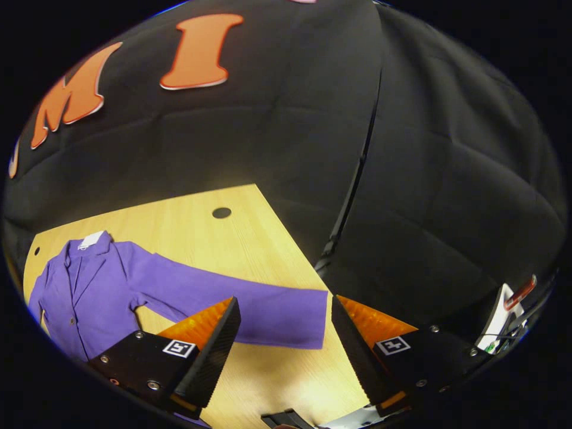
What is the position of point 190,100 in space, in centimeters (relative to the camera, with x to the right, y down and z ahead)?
(-21.8, -30.4, 32.9)

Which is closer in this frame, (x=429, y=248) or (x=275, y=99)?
(x=275, y=99)

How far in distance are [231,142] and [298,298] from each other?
1.483 feet

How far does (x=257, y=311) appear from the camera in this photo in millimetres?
259

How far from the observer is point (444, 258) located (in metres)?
0.44

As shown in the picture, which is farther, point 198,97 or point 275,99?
point 275,99

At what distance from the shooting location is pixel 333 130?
0.53m

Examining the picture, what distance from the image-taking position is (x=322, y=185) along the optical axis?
647mm

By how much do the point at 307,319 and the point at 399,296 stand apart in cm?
55.6

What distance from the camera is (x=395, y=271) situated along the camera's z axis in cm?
59.3

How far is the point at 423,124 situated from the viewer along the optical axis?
39.0cm

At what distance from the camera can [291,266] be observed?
36.0cm

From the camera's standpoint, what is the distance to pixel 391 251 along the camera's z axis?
59.4cm

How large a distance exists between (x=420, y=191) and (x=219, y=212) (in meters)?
0.59

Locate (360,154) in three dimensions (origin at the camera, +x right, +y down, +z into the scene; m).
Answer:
(0.259, -0.238, 0.605)

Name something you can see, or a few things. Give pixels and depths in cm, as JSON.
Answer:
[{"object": "desk", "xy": [233, 250], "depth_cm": 38.2}]

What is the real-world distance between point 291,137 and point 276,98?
147 millimetres

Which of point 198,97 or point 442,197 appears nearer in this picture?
point 198,97
